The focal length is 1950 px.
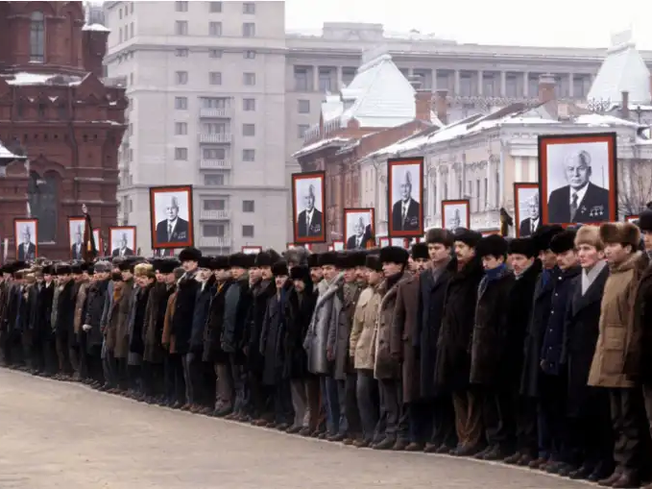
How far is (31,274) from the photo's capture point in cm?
3393

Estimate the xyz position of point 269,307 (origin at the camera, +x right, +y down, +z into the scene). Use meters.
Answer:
(-0.59, 0.66, 20.23)

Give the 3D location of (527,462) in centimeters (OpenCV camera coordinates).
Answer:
(158, 171, 1530)

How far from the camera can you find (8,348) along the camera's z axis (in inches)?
1421

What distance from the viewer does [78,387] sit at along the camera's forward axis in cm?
2848

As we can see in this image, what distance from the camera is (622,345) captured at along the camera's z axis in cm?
1372

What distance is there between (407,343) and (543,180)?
89.8 inches

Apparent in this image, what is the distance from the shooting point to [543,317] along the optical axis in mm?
15088

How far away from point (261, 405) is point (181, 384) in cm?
309

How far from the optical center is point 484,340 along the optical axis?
51.9 feet

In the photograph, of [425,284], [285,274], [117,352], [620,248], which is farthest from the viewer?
[117,352]

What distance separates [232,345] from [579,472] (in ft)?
24.8

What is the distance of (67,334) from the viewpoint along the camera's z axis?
3101cm

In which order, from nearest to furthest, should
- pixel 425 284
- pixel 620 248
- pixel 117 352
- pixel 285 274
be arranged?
pixel 620 248 < pixel 425 284 < pixel 285 274 < pixel 117 352

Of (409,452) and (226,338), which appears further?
(226,338)

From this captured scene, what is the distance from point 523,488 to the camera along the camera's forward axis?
44.9 feet

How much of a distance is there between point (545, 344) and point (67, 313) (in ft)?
54.5

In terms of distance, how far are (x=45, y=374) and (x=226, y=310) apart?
1160cm

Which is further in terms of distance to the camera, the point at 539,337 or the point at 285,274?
the point at 285,274

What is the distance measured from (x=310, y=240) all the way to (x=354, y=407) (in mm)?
8860

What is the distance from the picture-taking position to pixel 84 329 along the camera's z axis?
28168 mm

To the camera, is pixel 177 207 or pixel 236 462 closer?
pixel 236 462

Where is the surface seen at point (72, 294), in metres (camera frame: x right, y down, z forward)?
(-3.92, 0.77, 30.15)
